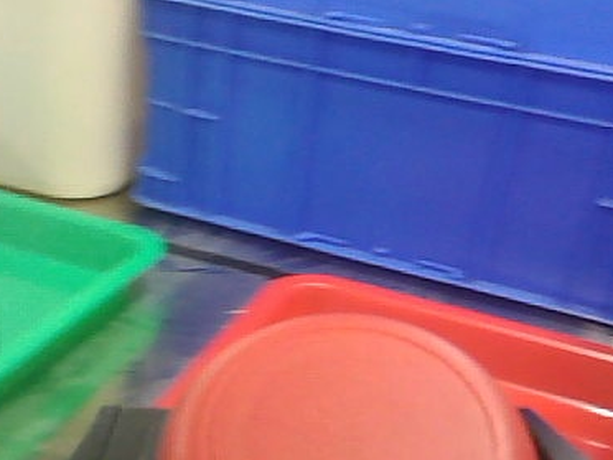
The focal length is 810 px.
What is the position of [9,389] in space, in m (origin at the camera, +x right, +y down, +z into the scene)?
(-0.146, 0.079, 0.404)

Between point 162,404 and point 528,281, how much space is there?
0.896 ft

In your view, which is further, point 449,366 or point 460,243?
point 460,243

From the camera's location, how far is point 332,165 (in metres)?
0.58

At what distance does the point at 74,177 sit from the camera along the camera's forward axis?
638 mm

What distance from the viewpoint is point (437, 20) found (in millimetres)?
523

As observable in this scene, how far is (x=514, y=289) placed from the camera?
0.56m

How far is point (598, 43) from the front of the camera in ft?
1.62

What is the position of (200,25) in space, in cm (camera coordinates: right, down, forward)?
(-7.4, -14.2, 57.3)

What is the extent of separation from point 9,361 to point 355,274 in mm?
265

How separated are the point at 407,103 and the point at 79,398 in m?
0.28

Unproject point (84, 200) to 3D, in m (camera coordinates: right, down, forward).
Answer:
(-0.176, -0.023, 0.653)

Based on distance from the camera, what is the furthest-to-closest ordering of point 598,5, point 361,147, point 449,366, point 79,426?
point 361,147 → point 598,5 → point 79,426 → point 449,366

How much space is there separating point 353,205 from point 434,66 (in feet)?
0.38

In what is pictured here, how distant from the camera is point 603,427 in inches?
17.31

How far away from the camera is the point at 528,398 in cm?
45.7

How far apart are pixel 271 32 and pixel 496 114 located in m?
0.16

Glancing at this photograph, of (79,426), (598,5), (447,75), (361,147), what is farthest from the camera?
(361,147)

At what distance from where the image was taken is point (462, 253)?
0.57 m

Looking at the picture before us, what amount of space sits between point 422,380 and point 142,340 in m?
0.40

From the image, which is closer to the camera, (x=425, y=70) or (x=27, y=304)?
(x=27, y=304)

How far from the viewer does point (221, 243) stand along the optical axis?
608 mm

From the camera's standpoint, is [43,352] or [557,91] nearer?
[43,352]
